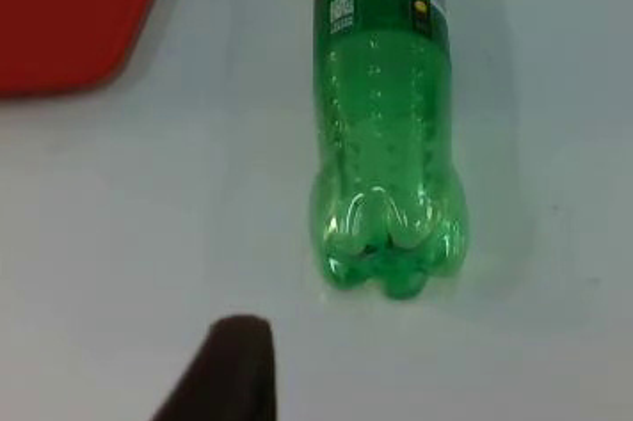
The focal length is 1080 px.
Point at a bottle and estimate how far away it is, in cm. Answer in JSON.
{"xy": [388, 205], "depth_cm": 41.8}
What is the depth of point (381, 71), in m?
0.437
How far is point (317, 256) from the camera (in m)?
0.450
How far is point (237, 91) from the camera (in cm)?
51.2
